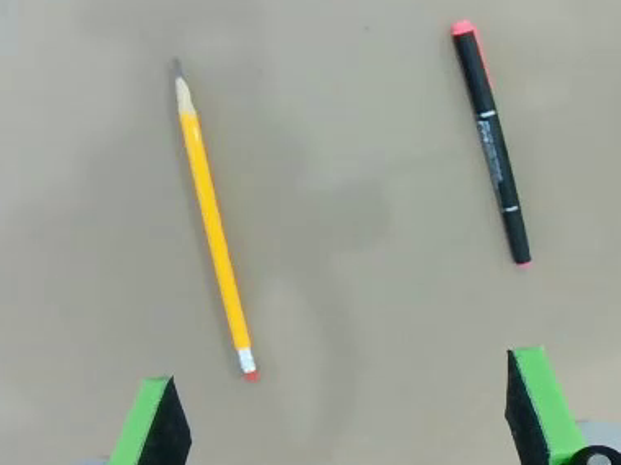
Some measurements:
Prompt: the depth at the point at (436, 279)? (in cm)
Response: 31.1 cm

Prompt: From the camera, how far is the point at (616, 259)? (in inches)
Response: 13.0 in

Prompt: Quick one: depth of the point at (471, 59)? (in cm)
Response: 28.4 cm

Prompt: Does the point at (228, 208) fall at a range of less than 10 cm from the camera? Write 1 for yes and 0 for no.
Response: 0

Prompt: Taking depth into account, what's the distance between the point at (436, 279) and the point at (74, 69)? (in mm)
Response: 212 mm

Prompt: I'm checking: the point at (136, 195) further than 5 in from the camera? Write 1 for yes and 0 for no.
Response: 1

